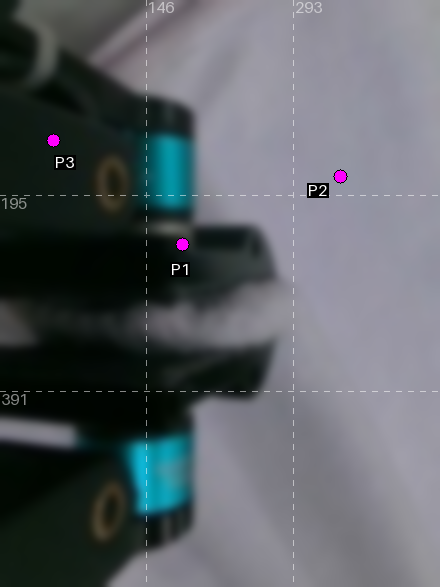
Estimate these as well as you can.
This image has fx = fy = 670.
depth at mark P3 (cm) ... 6.2
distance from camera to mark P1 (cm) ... 8.6
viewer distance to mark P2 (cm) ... 18.8
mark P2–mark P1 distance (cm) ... 11.3
